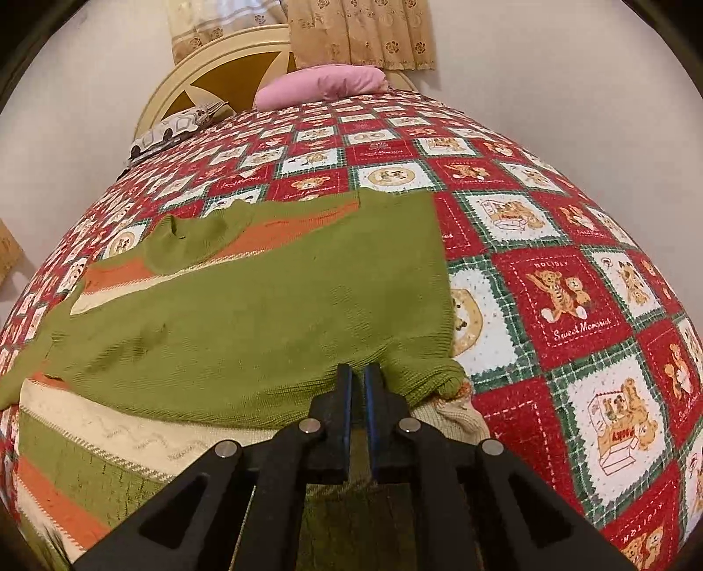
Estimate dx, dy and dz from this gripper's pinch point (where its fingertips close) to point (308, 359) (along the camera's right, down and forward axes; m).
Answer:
(-0.024, -0.008, 0.004)

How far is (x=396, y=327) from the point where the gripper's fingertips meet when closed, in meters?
0.032

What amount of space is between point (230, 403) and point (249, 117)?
114.3 centimetres

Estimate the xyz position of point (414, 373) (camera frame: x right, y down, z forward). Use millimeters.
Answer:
(27, 31, 113)

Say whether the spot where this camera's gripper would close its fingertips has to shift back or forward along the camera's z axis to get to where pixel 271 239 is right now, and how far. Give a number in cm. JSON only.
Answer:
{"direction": "forward", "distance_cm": 7.7}

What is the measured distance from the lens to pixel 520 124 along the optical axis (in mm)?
1172

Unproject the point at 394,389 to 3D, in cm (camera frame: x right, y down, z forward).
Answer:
(1.8, 3.8, 11.3)

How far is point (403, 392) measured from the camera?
0.362ft

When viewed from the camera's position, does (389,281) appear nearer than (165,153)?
Yes

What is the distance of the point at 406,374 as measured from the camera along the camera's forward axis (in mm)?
114

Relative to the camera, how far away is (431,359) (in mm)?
119

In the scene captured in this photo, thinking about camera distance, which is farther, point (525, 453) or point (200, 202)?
point (200, 202)

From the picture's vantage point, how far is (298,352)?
136mm

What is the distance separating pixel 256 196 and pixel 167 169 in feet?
1.804

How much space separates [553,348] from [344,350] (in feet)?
0.381

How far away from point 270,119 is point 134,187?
1.612 ft

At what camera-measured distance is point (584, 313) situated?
0.128m

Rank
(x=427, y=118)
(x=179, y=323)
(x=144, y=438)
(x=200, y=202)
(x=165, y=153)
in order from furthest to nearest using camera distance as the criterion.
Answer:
(x=165, y=153) > (x=427, y=118) > (x=200, y=202) > (x=179, y=323) > (x=144, y=438)

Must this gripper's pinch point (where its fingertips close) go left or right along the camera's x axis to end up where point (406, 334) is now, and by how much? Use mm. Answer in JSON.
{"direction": "right", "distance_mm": 25}

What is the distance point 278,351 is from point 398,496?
9.3 cm

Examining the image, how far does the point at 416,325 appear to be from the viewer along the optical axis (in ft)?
0.440

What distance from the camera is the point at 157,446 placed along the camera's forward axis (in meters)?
0.105

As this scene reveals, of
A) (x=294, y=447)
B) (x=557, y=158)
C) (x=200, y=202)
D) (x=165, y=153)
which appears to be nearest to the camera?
(x=294, y=447)

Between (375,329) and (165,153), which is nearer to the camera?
(375,329)

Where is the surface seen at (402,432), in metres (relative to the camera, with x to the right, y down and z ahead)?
(0.014, 0.039, 0.072)

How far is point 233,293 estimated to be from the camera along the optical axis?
174mm

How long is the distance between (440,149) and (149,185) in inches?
25.86
